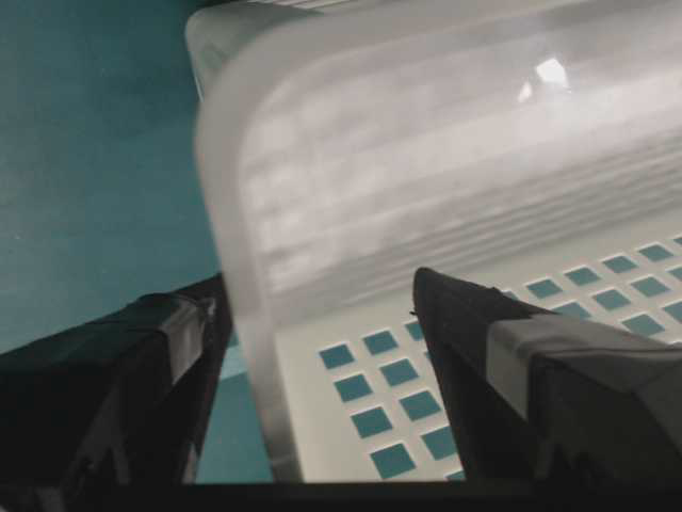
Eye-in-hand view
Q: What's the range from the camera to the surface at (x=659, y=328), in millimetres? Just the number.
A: 220
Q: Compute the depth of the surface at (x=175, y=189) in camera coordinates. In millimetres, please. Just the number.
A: 216
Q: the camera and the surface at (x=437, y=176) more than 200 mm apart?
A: Yes.
